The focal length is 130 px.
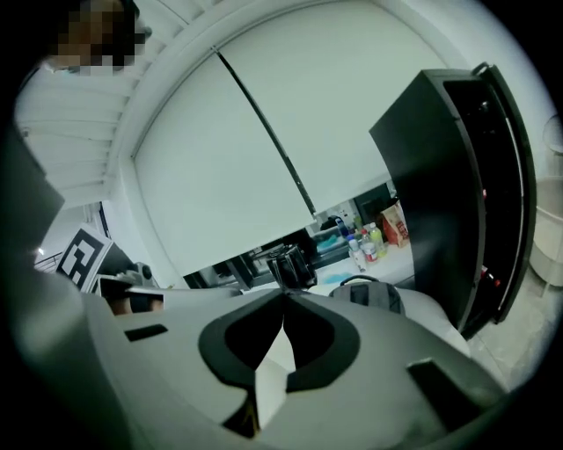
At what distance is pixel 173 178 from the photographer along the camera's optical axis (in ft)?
3.243

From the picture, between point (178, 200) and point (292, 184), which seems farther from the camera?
point (178, 200)

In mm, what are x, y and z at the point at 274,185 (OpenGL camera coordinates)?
(-52, 230, -791)

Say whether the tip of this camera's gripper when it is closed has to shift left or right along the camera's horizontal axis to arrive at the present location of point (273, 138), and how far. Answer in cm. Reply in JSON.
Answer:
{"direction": "left", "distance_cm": 5.0}

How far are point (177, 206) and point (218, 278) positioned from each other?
1.185 metres

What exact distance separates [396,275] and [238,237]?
1.009 metres

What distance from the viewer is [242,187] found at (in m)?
0.843

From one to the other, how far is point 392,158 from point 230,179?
88.8 centimetres

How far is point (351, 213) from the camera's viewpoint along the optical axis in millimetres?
1098

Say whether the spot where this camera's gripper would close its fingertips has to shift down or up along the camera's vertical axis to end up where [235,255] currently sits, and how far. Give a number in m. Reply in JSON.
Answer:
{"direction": "down", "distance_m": 0.198}

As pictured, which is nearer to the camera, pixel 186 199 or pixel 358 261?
pixel 358 261

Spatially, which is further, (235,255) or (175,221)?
(175,221)

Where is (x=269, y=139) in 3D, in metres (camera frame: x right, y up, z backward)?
(-0.078, 0.511, -0.724)

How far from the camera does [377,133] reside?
0.359 metres

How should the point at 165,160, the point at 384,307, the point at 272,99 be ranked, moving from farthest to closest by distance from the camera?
the point at 165,160, the point at 272,99, the point at 384,307

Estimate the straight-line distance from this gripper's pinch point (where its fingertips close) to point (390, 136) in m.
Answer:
0.526

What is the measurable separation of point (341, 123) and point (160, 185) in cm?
167.3

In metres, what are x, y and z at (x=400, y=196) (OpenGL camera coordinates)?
(0.463, 0.107, -0.414)

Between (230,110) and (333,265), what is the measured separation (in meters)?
1.318

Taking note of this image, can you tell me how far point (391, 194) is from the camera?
3.549 feet

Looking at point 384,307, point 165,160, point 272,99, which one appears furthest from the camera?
point 165,160

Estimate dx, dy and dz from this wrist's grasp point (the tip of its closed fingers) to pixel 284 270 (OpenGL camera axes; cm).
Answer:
(2.0, -23.4, -68.4)

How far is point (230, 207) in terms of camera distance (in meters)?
0.904

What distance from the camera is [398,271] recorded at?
0.530 meters

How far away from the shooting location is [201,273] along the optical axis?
1.599 metres

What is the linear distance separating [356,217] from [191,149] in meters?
1.496

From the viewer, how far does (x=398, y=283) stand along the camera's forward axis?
1.743 feet
